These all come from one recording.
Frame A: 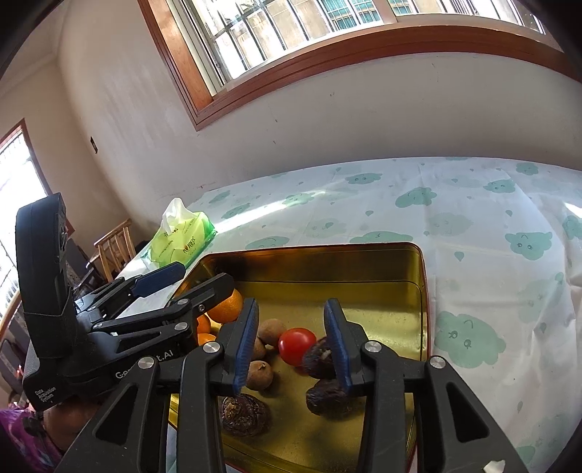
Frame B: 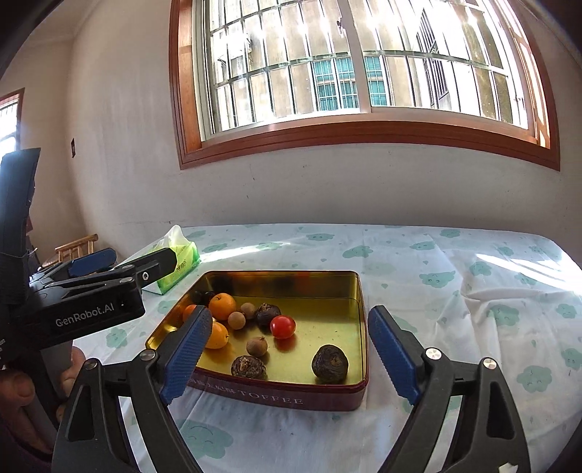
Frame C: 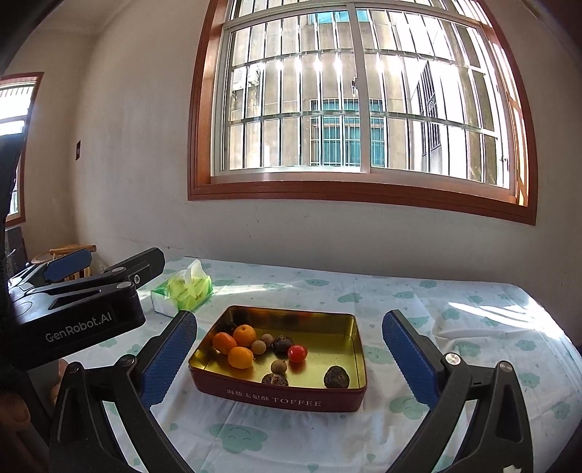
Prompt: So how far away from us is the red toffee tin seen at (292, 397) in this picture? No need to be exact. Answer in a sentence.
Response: The red toffee tin seen at (292, 397) is at a depth of 226 millimetres.

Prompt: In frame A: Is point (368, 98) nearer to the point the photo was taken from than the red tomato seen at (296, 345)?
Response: No.

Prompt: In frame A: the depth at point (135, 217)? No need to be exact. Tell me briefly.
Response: The depth of point (135, 217) is 2037 millimetres.

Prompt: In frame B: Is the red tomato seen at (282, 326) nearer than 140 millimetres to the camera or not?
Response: No.

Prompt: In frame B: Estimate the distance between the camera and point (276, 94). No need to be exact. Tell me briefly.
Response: The depth of point (276, 94) is 798 millimetres.

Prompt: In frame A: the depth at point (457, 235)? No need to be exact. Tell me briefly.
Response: The distance from the camera to point (457, 235) is 196 millimetres.

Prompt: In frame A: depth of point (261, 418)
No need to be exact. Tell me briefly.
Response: The camera sees point (261, 418) at a depth of 124 millimetres.

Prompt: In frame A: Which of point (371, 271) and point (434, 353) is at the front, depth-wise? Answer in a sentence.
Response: The nearer to the camera, of point (371, 271) and point (434, 353), is point (434, 353).

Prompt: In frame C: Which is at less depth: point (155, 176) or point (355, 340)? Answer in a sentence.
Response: The nearer to the camera, of point (155, 176) and point (355, 340), is point (355, 340).

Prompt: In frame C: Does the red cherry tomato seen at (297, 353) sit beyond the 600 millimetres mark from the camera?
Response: No.

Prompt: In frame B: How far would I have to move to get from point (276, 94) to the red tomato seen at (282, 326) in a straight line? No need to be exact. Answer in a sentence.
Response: The distance of point (276, 94) from the red tomato seen at (282, 326) is about 927 millimetres.

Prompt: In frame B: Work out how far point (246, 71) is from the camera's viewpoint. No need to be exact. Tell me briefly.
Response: Point (246, 71) lies at roughly 778 millimetres from the camera.

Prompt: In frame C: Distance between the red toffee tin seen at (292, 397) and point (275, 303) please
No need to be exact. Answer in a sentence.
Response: The actual distance between the red toffee tin seen at (292, 397) and point (275, 303) is close to 296 millimetres.

